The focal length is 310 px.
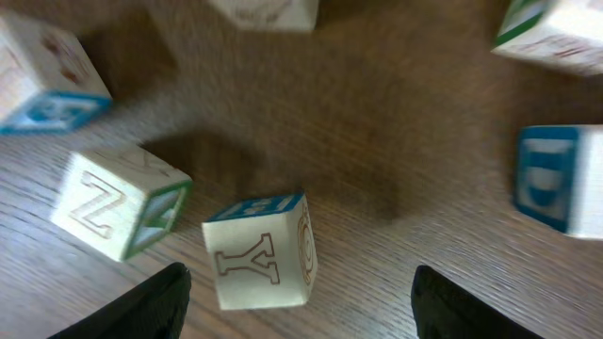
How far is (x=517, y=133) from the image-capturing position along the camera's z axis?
108mm

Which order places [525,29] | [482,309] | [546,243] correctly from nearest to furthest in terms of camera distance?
[482,309]
[525,29]
[546,243]

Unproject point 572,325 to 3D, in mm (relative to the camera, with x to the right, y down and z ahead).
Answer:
(101, 58, 112)

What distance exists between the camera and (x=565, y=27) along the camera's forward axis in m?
0.08

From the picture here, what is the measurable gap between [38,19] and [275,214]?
0.14 metres

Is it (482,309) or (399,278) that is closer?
(482,309)

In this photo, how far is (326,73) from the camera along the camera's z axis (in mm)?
116

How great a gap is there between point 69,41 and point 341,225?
5.16 inches

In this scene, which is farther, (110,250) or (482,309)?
(110,250)

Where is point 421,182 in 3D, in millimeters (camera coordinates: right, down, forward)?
(46, 5, 115)

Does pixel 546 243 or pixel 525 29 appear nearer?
pixel 525 29

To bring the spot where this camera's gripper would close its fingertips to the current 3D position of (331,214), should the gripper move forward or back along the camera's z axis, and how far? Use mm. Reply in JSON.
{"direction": "forward", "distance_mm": 27}

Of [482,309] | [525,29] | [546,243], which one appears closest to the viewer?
[482,309]

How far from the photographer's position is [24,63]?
3.96 inches

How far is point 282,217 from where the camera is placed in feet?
0.31

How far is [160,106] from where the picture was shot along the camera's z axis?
0.13 meters

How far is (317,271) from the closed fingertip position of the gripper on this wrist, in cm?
3.3

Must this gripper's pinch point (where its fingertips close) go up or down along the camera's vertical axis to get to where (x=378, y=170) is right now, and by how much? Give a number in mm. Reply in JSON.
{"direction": "up", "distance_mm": 34}

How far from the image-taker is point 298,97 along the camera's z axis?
0.390ft

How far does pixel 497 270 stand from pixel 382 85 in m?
0.08

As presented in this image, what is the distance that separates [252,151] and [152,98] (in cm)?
4.9

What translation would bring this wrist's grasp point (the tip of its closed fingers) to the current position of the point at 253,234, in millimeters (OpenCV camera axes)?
(-14, -14, 0)

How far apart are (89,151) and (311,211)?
0.273ft

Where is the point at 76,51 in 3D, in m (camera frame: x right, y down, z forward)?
(-0.090, -0.047, 0.122)

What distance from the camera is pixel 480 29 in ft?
0.35

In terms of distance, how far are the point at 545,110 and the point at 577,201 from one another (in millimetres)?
40

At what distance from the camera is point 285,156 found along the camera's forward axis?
12.2cm
